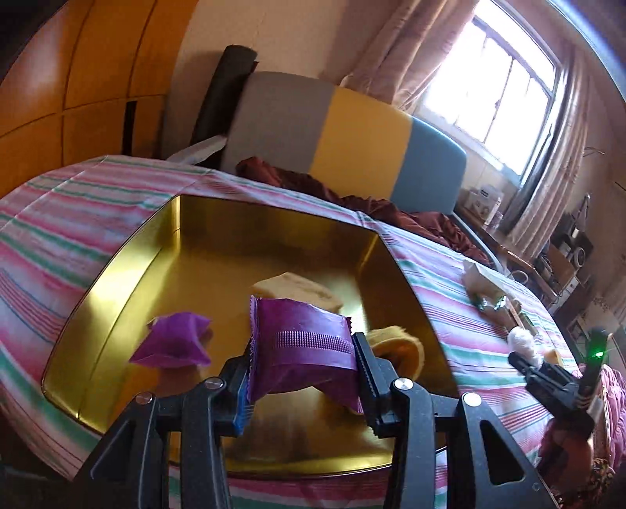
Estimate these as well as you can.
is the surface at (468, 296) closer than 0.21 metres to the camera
No
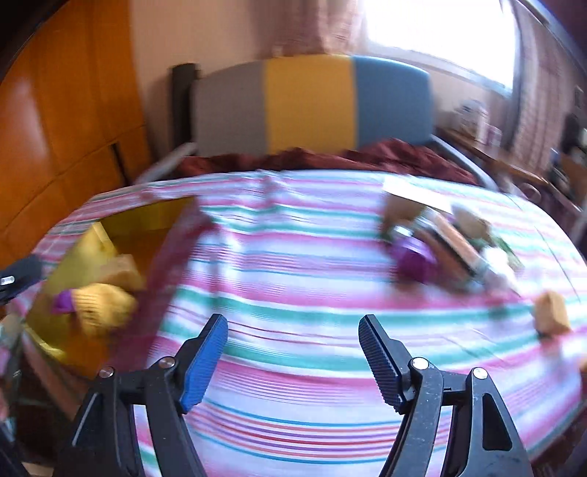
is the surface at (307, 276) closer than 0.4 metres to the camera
Yes
